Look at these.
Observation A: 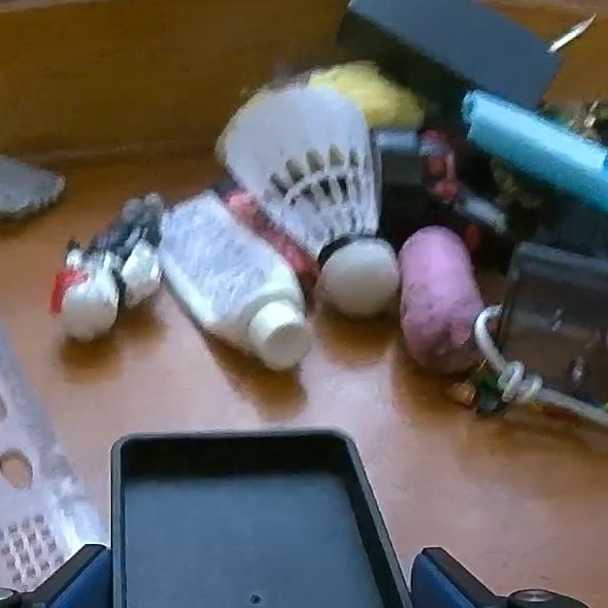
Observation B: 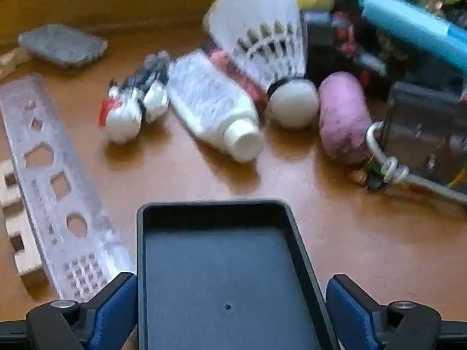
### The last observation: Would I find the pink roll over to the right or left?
right

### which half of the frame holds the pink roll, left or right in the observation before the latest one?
right

